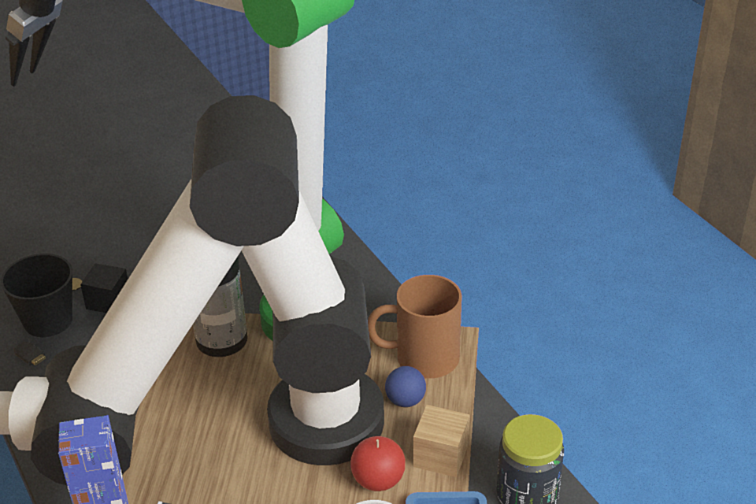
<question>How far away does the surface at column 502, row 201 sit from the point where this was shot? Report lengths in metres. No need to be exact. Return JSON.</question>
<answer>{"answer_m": 3.0}</answer>
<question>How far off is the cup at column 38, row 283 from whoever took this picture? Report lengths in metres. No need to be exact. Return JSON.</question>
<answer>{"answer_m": 1.6}</answer>
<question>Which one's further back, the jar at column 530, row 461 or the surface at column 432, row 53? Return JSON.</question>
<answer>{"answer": "surface at column 432, row 53"}</answer>
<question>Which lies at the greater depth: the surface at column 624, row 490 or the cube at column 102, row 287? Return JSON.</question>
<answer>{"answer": "surface at column 624, row 490"}</answer>
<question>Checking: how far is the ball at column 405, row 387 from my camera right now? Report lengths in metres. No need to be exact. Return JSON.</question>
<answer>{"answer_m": 1.4}</answer>
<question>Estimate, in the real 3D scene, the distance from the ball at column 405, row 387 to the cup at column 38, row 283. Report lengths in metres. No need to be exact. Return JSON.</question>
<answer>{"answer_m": 0.5}</answer>
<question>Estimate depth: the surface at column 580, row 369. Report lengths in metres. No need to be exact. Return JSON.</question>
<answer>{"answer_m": 2.5}</answer>
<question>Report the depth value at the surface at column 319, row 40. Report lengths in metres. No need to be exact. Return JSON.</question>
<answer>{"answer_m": 1.3}</answer>
